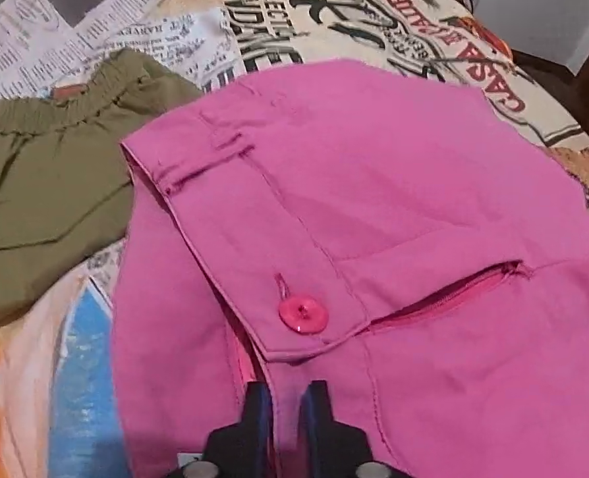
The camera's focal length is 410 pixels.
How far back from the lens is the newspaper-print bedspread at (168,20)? 373mm
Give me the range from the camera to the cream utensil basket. No cream utensil basket in view
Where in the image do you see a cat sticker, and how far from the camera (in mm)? No cat sticker in this image
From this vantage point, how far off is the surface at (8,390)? 144mm
